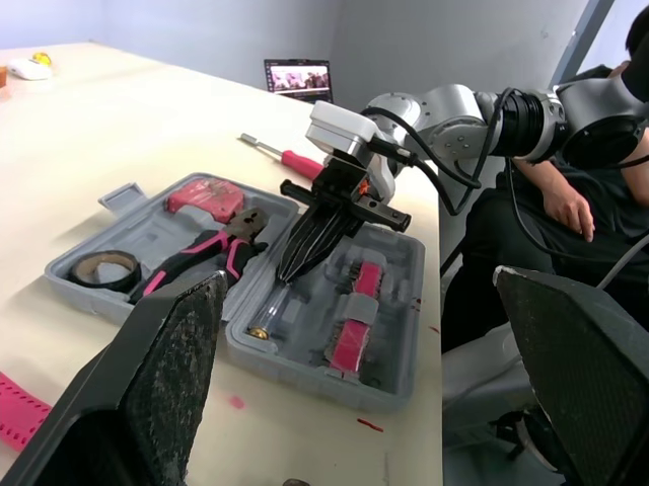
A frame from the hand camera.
point (116, 236) depth estimate - 12.0 in
camera range to point (353, 409) - 9.3 in
camera-to-point (508, 137) distance - 13.6 in
